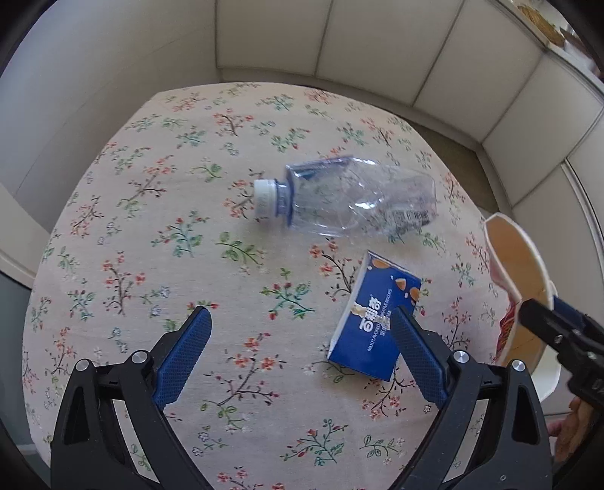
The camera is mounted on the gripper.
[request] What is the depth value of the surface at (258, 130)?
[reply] 0.245 metres
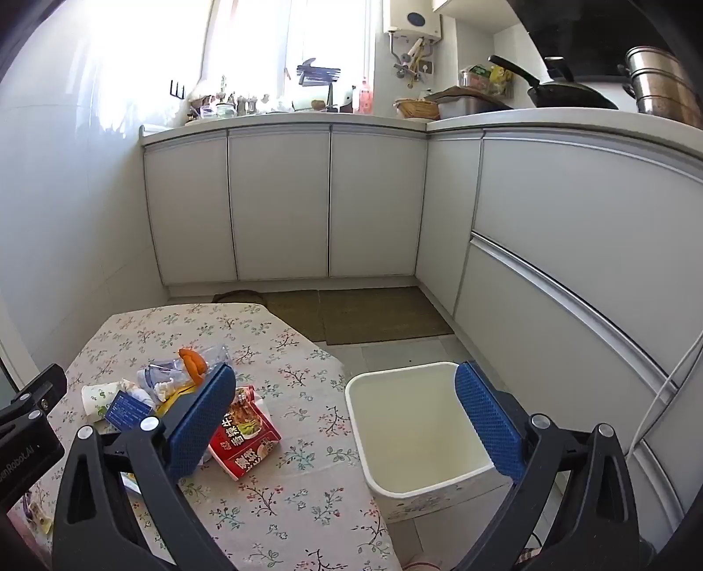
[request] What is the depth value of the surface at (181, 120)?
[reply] 1.049 metres
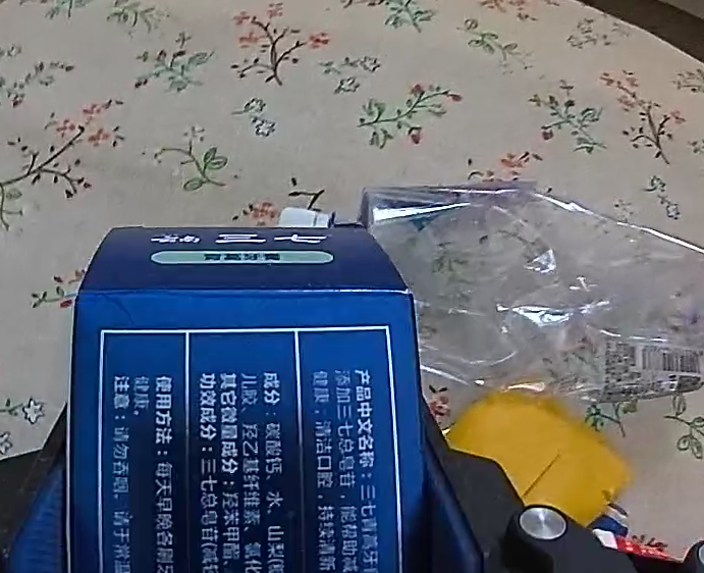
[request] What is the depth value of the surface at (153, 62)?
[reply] 0.294 metres
